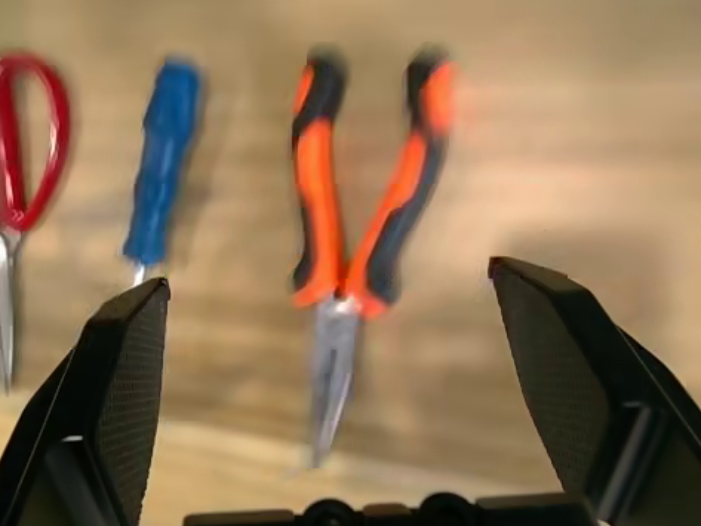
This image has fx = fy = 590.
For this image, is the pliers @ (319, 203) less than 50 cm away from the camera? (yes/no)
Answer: yes
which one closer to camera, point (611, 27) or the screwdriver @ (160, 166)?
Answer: point (611, 27)
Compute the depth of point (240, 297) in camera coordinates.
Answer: 23 cm
